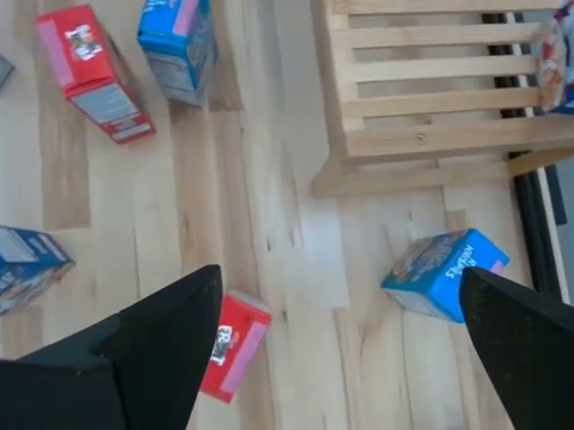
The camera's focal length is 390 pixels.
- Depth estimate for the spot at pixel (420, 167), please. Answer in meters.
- 0.467 metres or so.
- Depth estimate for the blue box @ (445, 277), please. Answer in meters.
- 0.325 metres or so.
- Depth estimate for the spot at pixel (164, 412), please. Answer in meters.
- 0.076 metres or so.
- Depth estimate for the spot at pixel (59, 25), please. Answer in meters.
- 0.312 metres or so.
